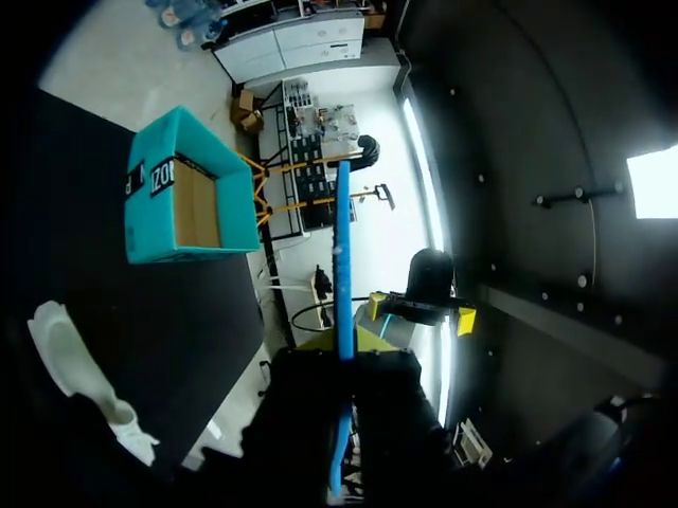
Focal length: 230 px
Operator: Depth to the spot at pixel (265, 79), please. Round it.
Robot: 237 centimeters
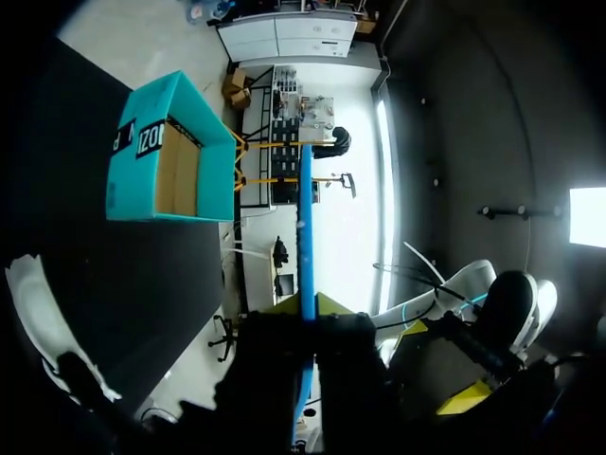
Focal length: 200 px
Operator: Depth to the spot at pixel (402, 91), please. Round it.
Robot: 279 centimeters
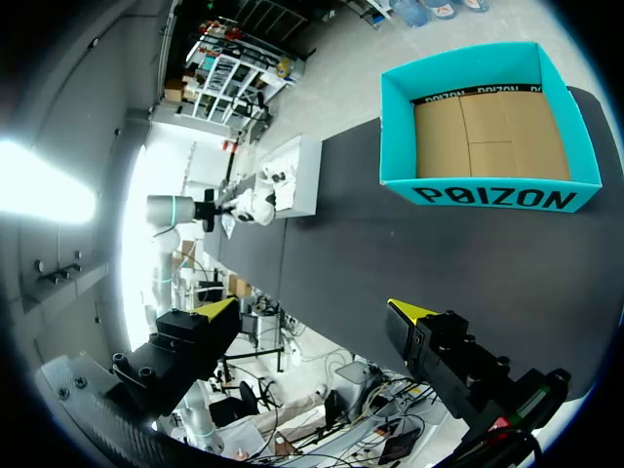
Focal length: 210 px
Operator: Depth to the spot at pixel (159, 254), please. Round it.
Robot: 59 centimeters
